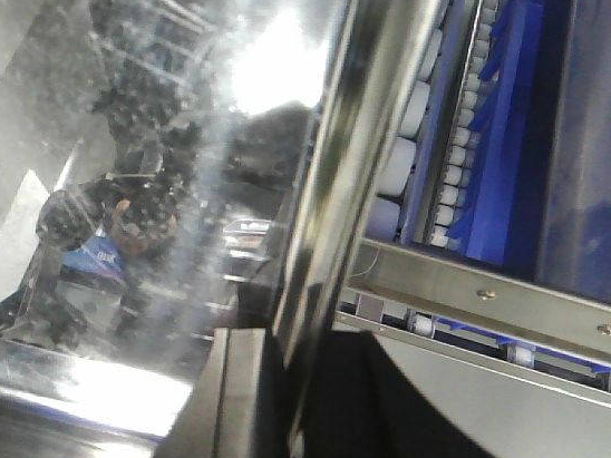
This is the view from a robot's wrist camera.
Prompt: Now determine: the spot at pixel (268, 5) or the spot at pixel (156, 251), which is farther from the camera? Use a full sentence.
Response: Of the pair the spot at pixel (268, 5) and the spot at pixel (156, 251), the one farther out is the spot at pixel (156, 251).

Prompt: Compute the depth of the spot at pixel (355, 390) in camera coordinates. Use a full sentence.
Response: Seen from the camera, the spot at pixel (355, 390) lies at a depth of 10 centimetres.

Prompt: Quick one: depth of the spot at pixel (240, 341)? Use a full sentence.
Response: By my estimate, the spot at pixel (240, 341) is 11 centimetres from the camera.

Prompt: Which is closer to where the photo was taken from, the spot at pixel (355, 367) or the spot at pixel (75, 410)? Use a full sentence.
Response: Between the spot at pixel (355, 367) and the spot at pixel (75, 410), the one more in the foreground is the spot at pixel (355, 367).

